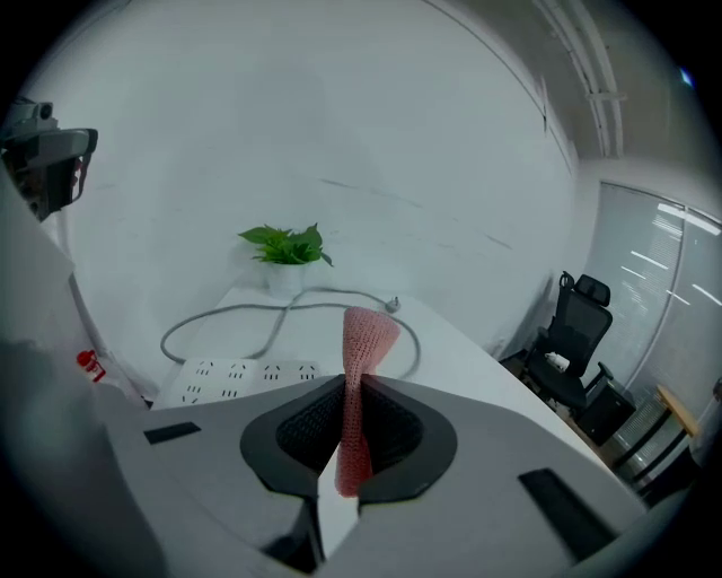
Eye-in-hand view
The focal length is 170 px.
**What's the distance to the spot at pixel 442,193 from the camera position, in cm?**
52.9 cm

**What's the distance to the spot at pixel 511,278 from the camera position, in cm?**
90.4 cm

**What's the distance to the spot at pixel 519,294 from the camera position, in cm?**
104.5 cm

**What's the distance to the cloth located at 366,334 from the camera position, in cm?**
11.2 cm

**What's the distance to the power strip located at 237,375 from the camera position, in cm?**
16.0 cm

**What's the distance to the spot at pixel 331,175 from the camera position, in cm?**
40.7 cm

